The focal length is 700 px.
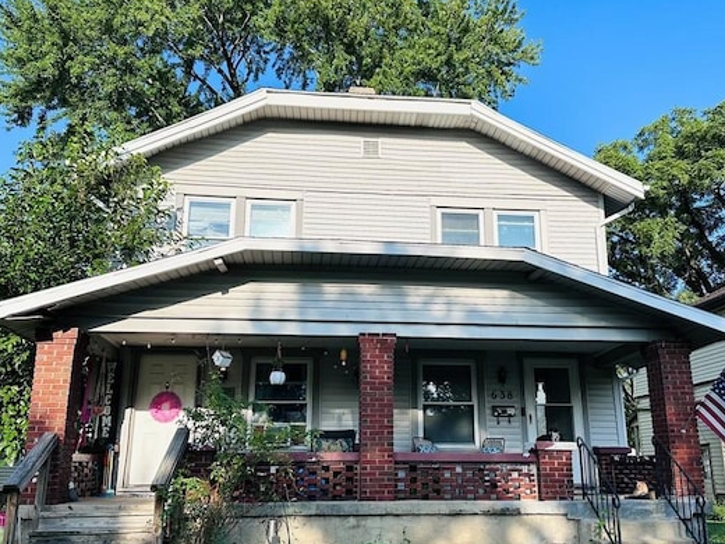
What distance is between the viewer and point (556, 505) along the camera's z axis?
8.47 meters

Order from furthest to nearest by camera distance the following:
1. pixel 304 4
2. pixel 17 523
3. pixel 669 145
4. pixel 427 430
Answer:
pixel 669 145 → pixel 304 4 → pixel 427 430 → pixel 17 523

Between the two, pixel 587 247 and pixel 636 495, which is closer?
pixel 636 495

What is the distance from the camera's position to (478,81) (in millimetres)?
22830

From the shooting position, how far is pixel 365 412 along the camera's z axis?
8.78 meters

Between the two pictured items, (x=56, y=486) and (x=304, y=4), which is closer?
(x=56, y=486)

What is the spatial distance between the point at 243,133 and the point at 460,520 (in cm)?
743

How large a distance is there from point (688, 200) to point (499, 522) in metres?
22.9

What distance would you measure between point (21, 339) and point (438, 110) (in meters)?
7.69

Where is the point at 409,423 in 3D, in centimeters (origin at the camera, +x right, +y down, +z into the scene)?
(75, 241, 1109)

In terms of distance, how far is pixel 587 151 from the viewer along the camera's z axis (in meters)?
29.1

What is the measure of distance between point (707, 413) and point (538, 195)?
15.9 feet

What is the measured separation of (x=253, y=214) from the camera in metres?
11.8

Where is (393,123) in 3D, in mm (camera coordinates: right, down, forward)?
(564, -2663, 12463)

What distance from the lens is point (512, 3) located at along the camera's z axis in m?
24.1

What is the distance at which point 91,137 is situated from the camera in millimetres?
11979

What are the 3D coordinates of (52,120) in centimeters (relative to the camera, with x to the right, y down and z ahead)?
(-896, -437, 2013)

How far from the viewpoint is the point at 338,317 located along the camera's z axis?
30.2 ft

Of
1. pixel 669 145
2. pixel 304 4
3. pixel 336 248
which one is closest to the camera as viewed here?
pixel 336 248

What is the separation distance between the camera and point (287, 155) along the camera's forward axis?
1217 cm

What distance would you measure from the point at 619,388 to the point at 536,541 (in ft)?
13.9

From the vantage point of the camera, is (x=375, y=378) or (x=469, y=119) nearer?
(x=375, y=378)

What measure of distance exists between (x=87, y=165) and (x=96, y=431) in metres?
4.31
